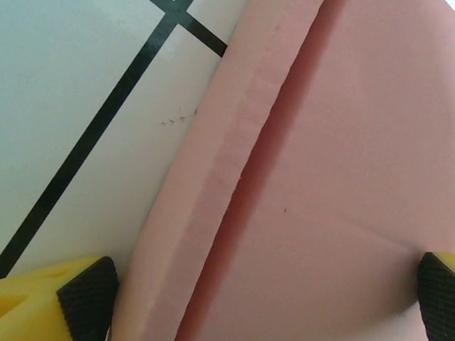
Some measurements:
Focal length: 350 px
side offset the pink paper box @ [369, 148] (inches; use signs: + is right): +1
